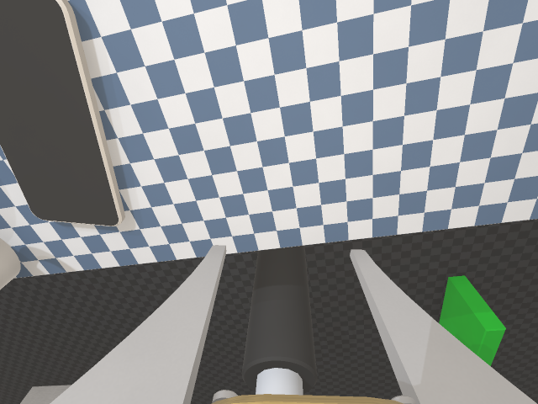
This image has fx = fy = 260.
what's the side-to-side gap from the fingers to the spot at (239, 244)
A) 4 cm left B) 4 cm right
A
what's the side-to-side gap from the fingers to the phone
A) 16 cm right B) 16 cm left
B
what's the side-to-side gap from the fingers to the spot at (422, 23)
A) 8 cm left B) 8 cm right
B
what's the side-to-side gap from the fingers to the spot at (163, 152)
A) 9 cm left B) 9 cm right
A
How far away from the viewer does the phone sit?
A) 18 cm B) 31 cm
A
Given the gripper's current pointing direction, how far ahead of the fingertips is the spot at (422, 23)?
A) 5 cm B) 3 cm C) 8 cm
C
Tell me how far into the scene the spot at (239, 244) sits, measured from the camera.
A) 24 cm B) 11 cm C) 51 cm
A
